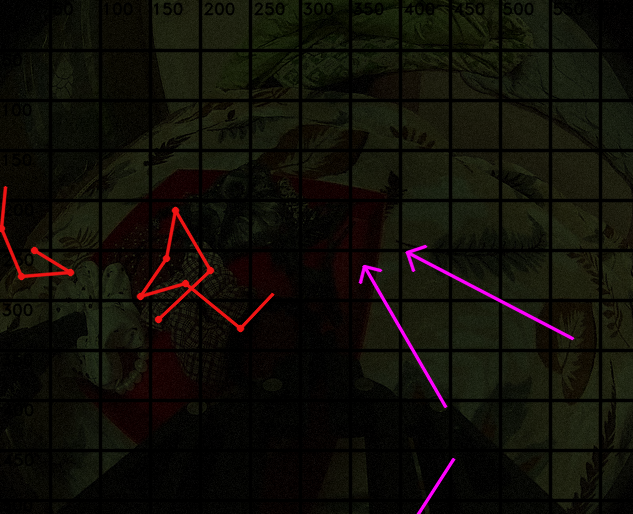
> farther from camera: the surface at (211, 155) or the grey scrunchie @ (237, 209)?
The surface at (211, 155)
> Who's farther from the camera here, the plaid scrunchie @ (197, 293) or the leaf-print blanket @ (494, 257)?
The leaf-print blanket
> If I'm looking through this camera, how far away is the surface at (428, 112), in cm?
Approx. 31.8 centimetres
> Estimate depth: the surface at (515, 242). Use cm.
Approx. 20.1 centimetres
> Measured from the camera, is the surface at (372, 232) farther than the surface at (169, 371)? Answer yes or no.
Yes
